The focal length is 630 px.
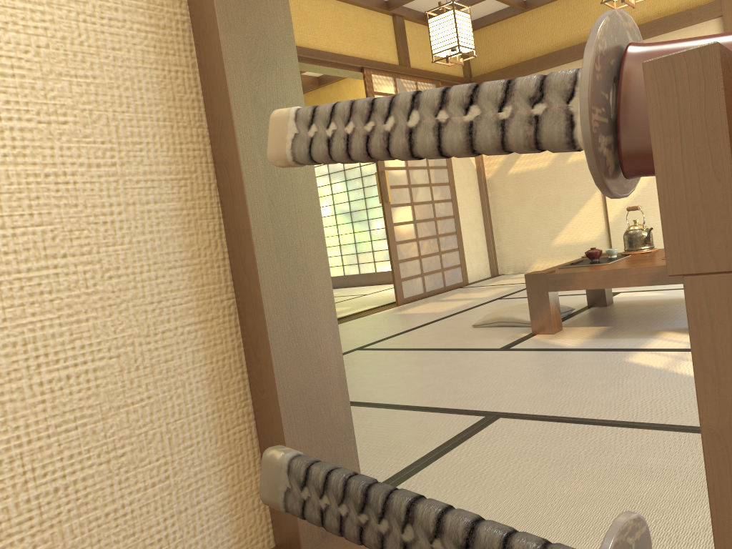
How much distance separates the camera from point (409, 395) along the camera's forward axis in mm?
2691

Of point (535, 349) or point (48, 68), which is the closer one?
point (48, 68)

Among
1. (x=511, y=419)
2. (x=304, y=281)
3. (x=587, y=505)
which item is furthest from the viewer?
(x=511, y=419)

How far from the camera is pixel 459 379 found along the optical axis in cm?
283

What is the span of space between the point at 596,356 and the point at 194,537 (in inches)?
88.6

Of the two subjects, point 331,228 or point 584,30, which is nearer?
point 584,30

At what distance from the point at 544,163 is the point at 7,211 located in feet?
22.5

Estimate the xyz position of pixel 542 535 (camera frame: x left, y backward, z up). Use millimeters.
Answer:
(-381, -1372, -564)

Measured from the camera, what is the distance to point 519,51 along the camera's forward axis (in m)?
7.14

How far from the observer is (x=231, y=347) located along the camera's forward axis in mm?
1180

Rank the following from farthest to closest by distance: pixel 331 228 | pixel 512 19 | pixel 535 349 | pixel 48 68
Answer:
pixel 331 228, pixel 512 19, pixel 535 349, pixel 48 68

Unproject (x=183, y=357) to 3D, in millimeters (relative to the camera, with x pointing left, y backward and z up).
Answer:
(317, -1099, -144)

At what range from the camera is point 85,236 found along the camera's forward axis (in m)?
0.98

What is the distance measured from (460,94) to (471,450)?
1738 mm

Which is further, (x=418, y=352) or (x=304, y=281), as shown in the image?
(x=418, y=352)

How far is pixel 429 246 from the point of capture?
258 inches

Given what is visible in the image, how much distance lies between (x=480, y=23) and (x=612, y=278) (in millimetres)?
4966

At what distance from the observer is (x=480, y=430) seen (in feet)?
6.93

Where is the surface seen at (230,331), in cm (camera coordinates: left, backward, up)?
(25, -118, -11)

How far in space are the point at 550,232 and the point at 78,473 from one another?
682cm

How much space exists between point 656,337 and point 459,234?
3979mm

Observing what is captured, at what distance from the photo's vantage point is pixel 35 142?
94 cm

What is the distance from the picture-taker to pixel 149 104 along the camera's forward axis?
42.7 inches
